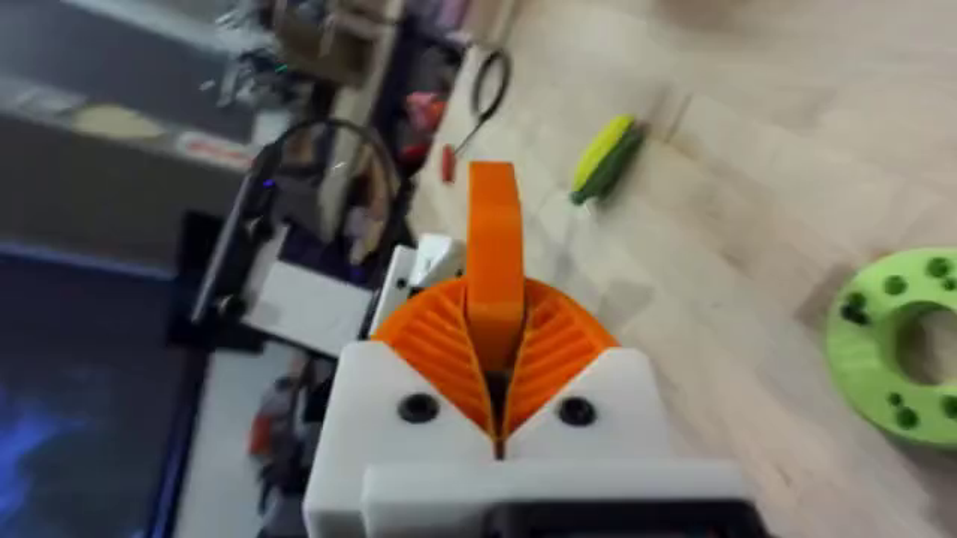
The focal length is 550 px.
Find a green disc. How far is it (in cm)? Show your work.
Position in the image: (905, 286)
Edge pixels: (891, 254), (891, 432)
Size in pixels = 432 - 254 = 178 px
Physical size: about 8.3 cm
Distance = focal length * physical size / size in pixels = 550 * 8.3 / 178 = 25.6 cm
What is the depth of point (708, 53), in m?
0.436
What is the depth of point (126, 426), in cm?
221.7
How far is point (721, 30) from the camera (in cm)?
42.8
